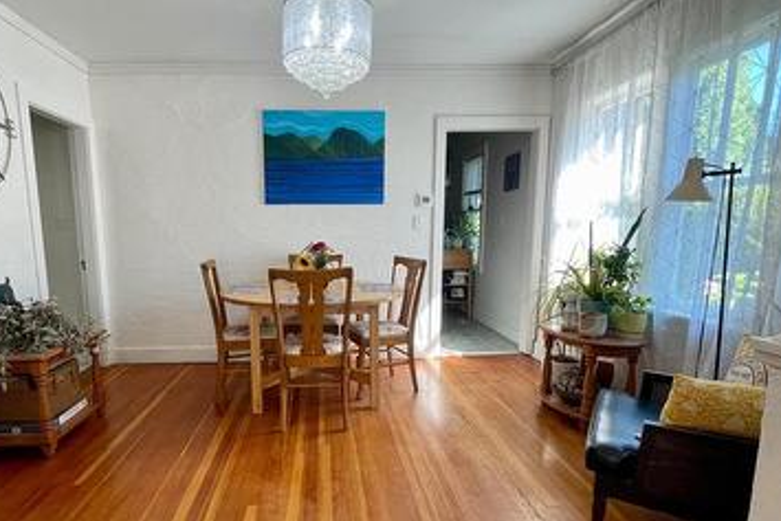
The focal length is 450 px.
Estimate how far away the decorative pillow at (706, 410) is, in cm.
142.0
